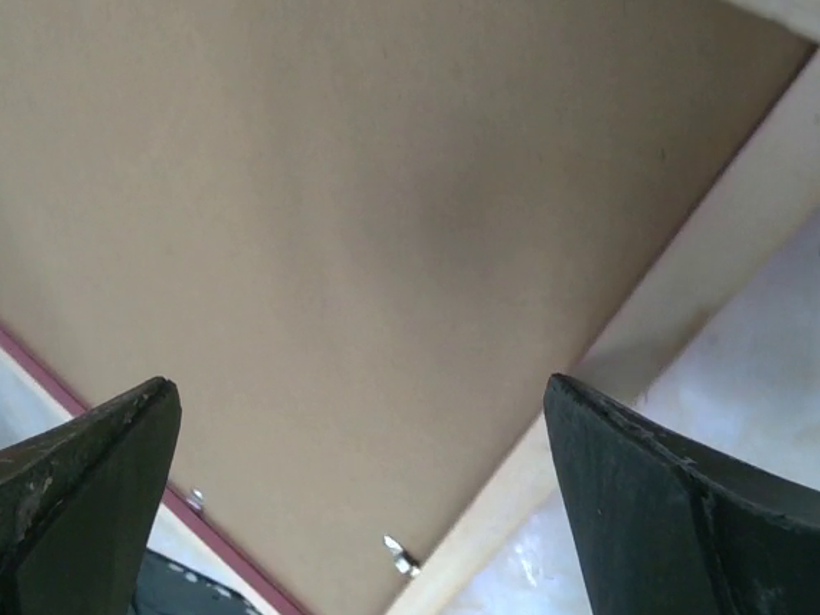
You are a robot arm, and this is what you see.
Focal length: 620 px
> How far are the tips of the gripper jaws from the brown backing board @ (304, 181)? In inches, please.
2.7 inches
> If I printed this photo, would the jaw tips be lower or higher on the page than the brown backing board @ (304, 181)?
lower
